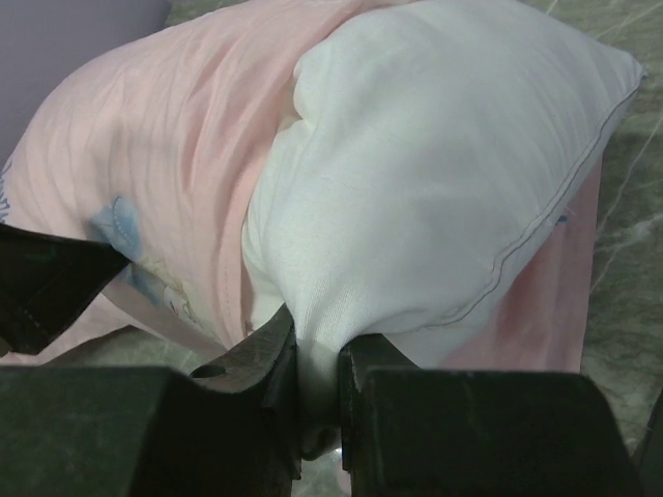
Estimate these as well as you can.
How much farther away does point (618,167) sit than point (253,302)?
20.0 centimeters.
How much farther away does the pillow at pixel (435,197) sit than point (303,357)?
2.9 centimeters.
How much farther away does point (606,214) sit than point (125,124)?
11.8 centimeters.
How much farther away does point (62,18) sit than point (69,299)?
35.7 centimeters.
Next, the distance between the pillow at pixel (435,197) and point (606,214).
30.5 centimeters.
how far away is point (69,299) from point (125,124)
10.7 centimeters.
